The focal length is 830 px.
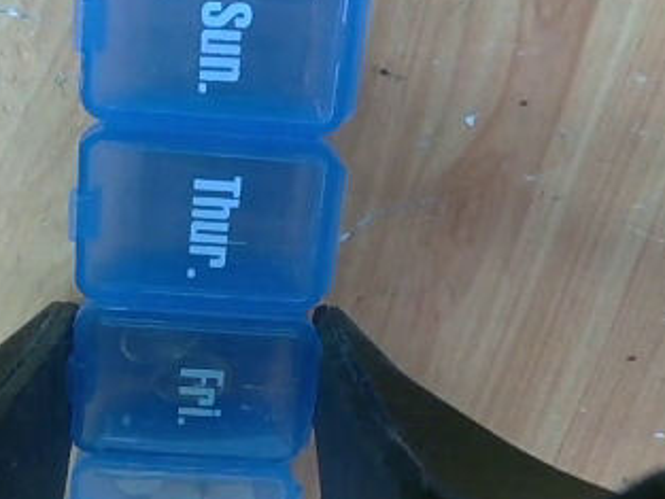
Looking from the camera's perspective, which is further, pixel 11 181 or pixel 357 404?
pixel 11 181

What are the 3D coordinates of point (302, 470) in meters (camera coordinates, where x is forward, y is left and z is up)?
(0.167, 0.006, -0.044)

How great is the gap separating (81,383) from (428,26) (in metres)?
0.082

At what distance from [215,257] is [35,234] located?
39 millimetres

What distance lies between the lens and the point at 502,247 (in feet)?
0.517

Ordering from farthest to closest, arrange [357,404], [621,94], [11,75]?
[621,94], [11,75], [357,404]

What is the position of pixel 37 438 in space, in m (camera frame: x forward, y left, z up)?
(0.109, 0.040, -0.026)

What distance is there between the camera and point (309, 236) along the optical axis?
125 millimetres

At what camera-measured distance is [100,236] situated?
0.391ft

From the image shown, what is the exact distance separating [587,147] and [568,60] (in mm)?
16

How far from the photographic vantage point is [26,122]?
133 millimetres

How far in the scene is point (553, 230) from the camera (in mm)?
158

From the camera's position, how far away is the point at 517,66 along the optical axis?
14.5 centimetres

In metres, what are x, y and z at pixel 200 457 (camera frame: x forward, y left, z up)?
(0.135, 0.022, -0.034)

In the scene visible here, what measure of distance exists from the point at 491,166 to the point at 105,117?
0.233 ft

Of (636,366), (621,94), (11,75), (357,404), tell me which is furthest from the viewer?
(636,366)

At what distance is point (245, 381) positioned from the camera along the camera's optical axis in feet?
0.433

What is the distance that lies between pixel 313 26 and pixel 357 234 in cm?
4.8

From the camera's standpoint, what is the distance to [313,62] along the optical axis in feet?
0.378

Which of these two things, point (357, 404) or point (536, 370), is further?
point (536, 370)

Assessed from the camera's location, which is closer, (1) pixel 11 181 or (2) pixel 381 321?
(1) pixel 11 181

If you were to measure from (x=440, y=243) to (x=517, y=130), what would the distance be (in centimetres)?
2.4

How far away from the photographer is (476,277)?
0.159 meters
